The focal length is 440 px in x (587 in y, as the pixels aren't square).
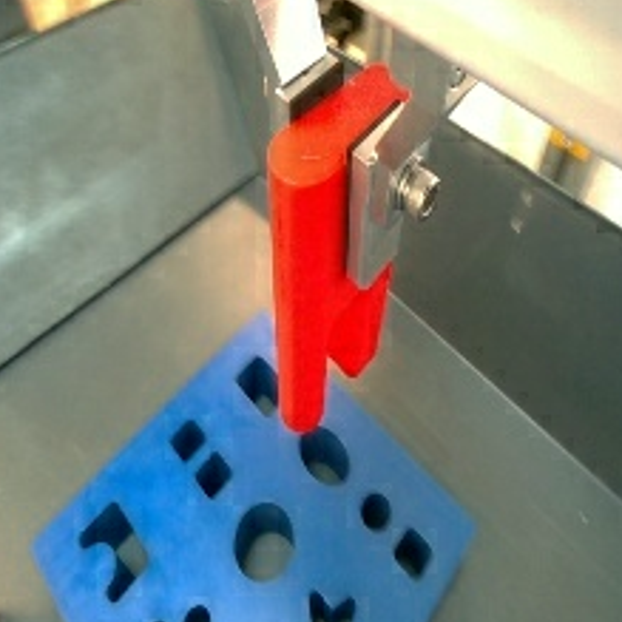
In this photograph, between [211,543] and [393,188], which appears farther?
[211,543]

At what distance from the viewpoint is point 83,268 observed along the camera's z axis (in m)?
0.488

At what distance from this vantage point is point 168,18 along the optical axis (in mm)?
541

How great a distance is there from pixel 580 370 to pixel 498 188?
5.26 inches

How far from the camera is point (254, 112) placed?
0.566m

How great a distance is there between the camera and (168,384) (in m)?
0.436

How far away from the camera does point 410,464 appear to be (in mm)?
339

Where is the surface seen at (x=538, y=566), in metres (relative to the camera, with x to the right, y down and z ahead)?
(0.182, 0.154, 0.347)

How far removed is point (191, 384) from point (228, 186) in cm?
26.1

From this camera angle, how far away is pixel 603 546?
0.353m

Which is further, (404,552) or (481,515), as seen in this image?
(481,515)

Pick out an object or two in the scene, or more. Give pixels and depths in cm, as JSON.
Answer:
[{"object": "block", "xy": [259, 543], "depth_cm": 35.5}]

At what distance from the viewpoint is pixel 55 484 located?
1.270ft

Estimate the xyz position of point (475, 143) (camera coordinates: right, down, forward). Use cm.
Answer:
(14.0, -10.7, 37.7)

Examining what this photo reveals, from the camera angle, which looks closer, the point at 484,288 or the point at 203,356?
the point at 484,288

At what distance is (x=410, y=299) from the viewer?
0.476 m

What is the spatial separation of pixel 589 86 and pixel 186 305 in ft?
1.508

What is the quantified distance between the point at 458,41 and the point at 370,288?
0.333ft
